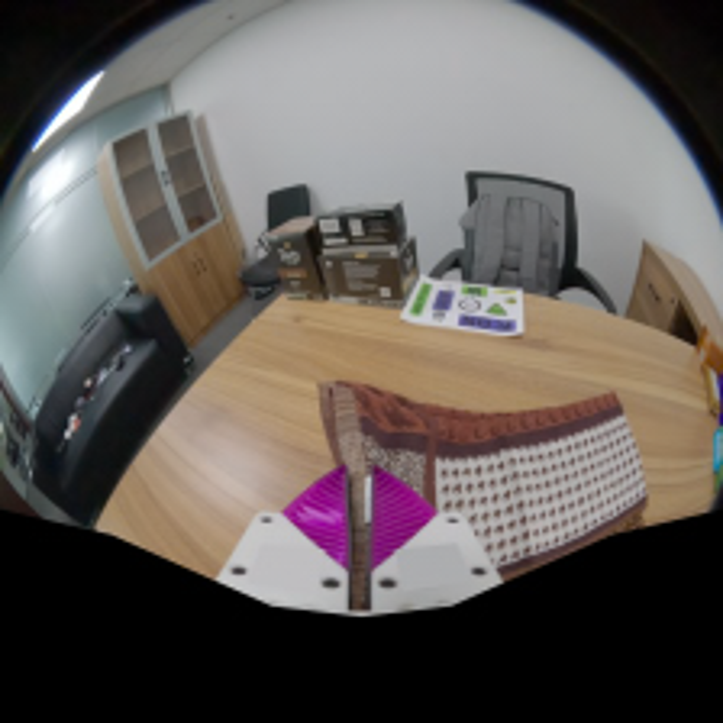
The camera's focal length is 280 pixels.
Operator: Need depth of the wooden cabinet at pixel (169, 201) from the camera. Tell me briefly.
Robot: 55 inches, roughly.
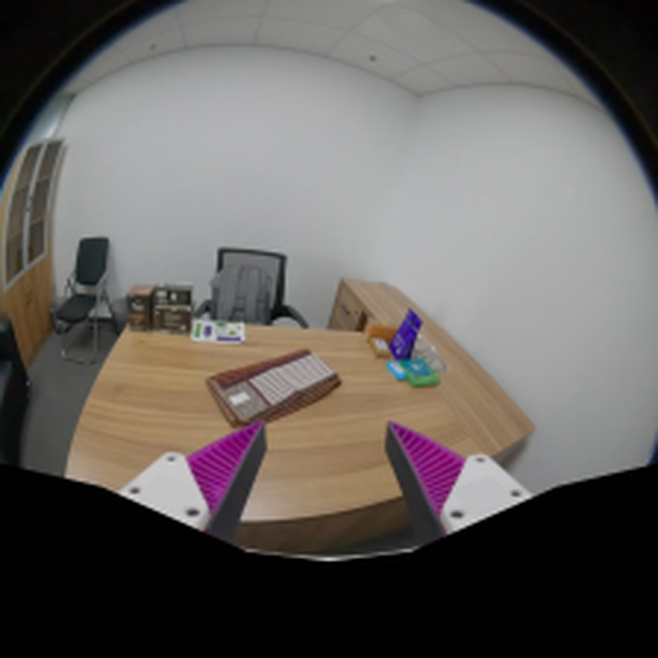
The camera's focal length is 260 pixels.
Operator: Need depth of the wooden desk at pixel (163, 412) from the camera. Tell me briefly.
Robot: 20 inches, roughly.
